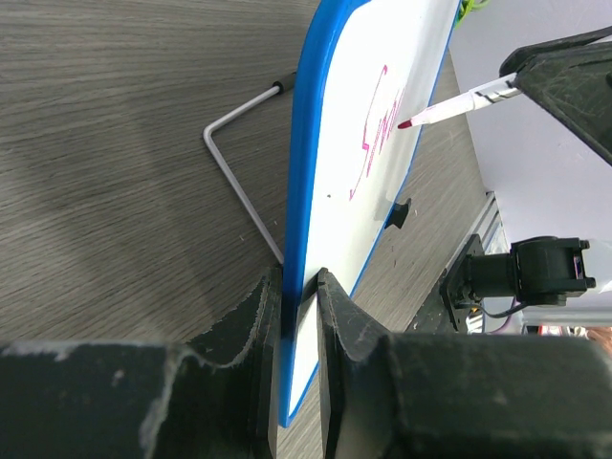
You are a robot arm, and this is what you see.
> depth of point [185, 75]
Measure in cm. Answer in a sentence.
Seen from the camera, point [185, 75] lies at a depth of 23.0cm.
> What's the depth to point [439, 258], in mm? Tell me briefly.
In camera coordinates, point [439, 258] has a depth of 509mm.
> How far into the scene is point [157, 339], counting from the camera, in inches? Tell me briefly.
Along the camera's viewing axis, point [157, 339] is 7.5in out.
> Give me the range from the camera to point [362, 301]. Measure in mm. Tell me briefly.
The estimated depth of point [362, 301] from the camera is 348mm.
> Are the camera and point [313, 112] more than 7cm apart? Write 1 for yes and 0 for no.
1
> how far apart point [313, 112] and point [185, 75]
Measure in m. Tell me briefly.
The real-world distance between point [313, 112] and point [185, 75] is approximately 0.176m.
